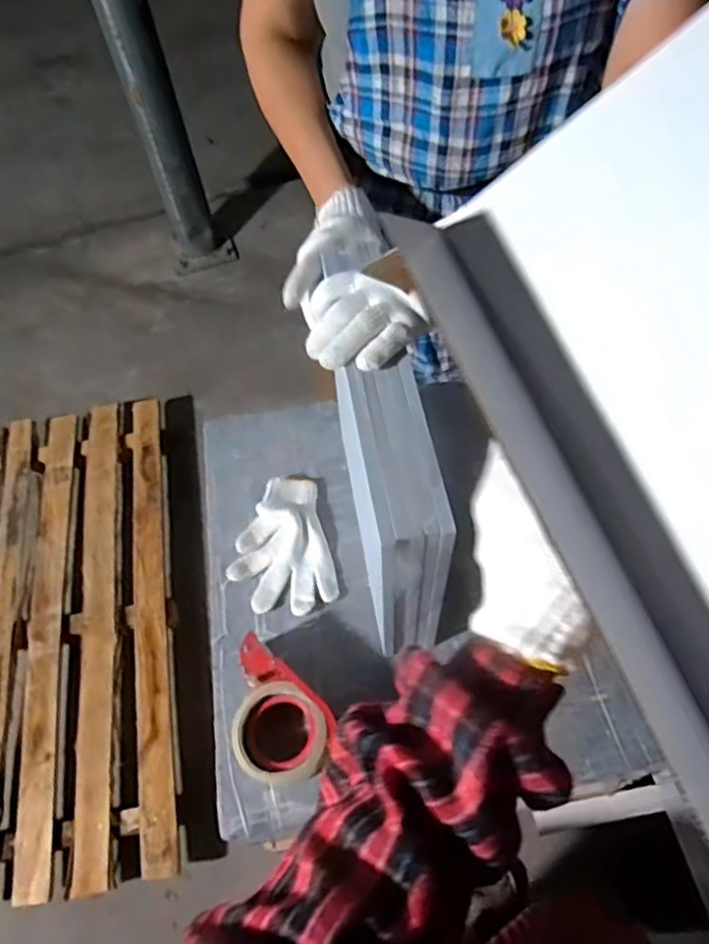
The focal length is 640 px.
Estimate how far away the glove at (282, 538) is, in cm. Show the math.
Endpoints: (297, 477), (297, 617)
Actual size ≈ 16.9 cm
Size in the image = 617 − 477 = 140 px
Depth = focal length × actual size ÷ size in the image = 640 × 16.9 ÷ 140 = 77.3 cm
